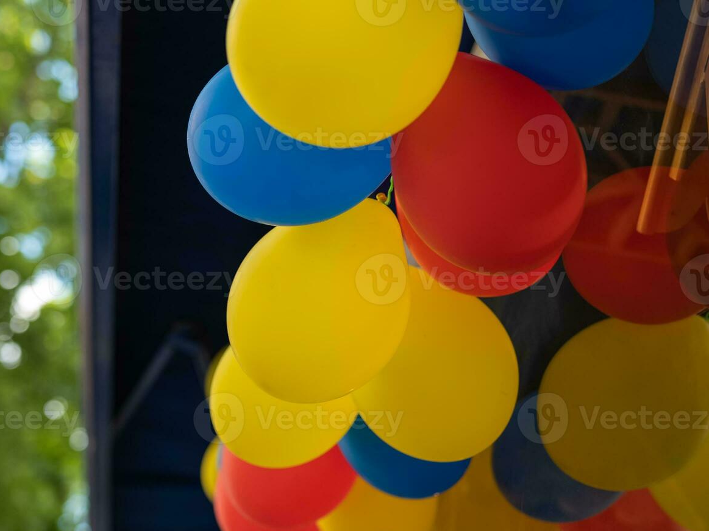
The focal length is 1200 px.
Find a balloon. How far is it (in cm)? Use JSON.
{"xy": [492, 172], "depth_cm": 132.7}
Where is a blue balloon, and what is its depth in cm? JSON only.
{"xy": [274, 163], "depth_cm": 141.1}
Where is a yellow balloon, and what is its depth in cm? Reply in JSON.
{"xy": [320, 305], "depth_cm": 142.5}
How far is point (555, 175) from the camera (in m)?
1.331
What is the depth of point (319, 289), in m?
1.429
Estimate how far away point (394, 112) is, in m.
1.324
